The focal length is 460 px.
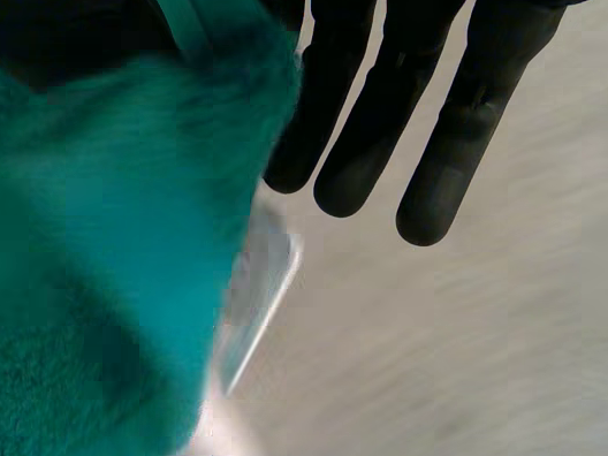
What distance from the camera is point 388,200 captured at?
56.8 centimetres

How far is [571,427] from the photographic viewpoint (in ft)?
1.91

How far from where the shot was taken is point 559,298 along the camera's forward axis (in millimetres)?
564

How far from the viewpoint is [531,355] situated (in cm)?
57.6

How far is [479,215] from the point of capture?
0.56 metres

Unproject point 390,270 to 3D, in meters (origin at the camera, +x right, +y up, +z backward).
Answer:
(0.109, -0.053, -0.577)

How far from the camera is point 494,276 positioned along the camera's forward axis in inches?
22.37

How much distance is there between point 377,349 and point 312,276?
126 millimetres

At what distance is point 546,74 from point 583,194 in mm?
146

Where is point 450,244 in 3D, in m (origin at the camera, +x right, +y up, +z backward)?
(0.180, -0.021, -0.567)

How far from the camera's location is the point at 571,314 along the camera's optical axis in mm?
565

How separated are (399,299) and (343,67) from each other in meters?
0.48

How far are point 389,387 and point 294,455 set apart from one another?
16.4 centimetres

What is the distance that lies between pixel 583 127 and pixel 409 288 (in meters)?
0.27

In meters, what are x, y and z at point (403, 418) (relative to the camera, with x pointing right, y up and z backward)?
(0.131, -0.251, -0.601)

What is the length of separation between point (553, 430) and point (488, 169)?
34.2cm

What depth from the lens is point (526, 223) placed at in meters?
0.56

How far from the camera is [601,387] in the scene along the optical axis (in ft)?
1.88
